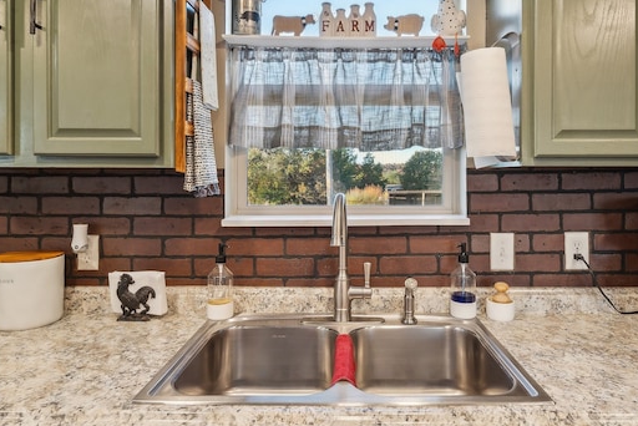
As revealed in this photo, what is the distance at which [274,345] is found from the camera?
1.35 m

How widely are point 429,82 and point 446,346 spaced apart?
98cm

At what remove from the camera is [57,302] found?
1.40 m

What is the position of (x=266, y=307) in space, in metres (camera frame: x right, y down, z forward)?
(-0.19, 0.34, 1.46)

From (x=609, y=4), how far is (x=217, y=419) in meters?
1.49

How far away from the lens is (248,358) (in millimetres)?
1349

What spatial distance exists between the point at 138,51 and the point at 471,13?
3.86 ft

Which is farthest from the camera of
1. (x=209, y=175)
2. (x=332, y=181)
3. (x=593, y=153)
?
(x=332, y=181)

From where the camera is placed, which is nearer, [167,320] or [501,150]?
[501,150]

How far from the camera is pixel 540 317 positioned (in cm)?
135

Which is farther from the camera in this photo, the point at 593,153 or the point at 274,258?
the point at 274,258

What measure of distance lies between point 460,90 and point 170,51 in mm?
986

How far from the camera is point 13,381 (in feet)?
3.27

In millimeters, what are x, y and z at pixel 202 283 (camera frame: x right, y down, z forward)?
(-436, 264, 1521)

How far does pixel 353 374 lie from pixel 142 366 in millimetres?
549

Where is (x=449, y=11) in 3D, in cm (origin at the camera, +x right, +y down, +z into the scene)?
(47, -73, 134)

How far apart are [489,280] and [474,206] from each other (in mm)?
286

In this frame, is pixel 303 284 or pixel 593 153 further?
pixel 303 284

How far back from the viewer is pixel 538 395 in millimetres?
849

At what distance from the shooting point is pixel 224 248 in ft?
4.69

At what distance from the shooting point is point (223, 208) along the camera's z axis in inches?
59.4

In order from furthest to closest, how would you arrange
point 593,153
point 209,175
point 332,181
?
1. point 332,181
2. point 209,175
3. point 593,153

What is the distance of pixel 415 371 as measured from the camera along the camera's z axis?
4.27 ft
